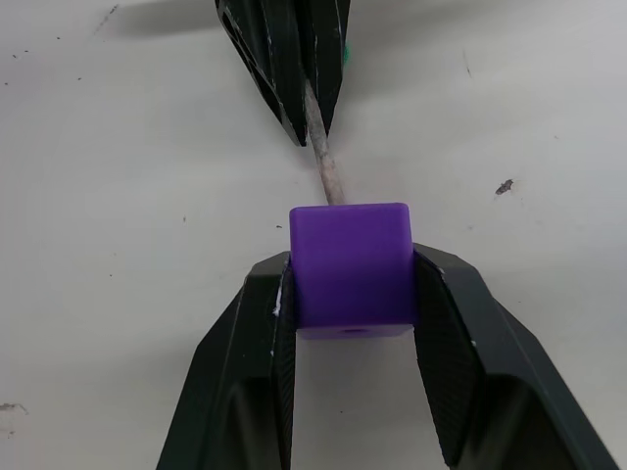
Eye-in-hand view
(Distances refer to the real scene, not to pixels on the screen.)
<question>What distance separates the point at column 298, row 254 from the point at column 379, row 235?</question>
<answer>18 mm</answer>
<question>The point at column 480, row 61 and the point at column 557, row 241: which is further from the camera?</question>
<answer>the point at column 480, row 61</answer>
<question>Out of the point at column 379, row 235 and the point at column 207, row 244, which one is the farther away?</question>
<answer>the point at column 207, row 244</answer>
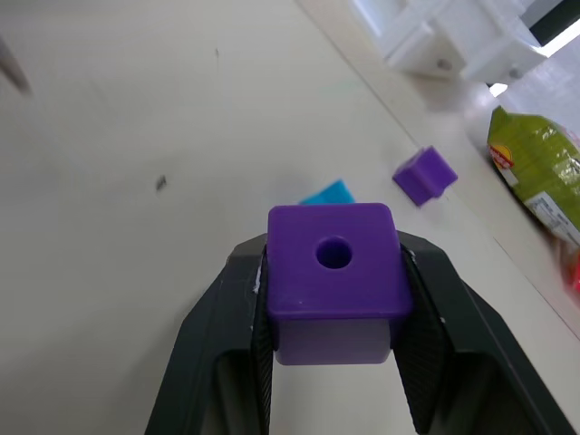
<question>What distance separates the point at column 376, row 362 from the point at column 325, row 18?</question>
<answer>325 mm</answer>
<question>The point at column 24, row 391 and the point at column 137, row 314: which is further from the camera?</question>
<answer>the point at column 137, row 314</answer>
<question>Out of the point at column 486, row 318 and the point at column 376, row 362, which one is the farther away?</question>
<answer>the point at column 376, row 362</answer>
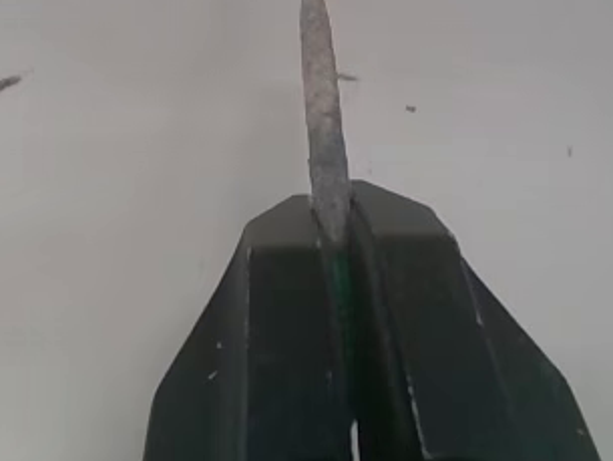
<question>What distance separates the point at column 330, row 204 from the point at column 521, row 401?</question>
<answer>32 mm</answer>
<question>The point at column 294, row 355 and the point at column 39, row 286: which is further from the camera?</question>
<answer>the point at column 39, row 286</answer>
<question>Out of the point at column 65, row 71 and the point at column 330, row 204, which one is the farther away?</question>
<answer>the point at column 65, row 71</answer>
